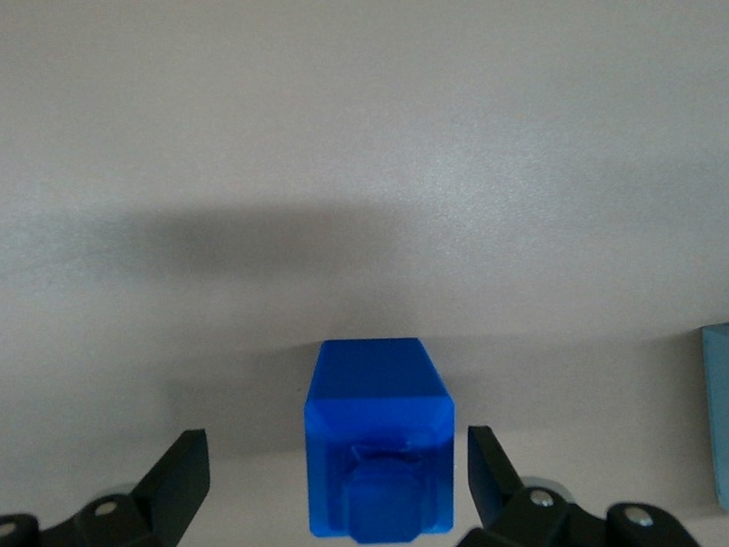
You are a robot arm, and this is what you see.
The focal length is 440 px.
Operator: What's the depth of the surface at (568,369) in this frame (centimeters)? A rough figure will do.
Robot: 20 cm
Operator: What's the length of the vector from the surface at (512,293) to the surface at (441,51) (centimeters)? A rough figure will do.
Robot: 11 cm
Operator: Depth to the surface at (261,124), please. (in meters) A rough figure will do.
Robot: 0.19 m
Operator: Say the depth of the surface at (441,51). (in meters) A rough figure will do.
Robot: 0.19 m
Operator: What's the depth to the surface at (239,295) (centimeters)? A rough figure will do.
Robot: 20 cm
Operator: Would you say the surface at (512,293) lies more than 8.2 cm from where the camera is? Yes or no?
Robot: Yes
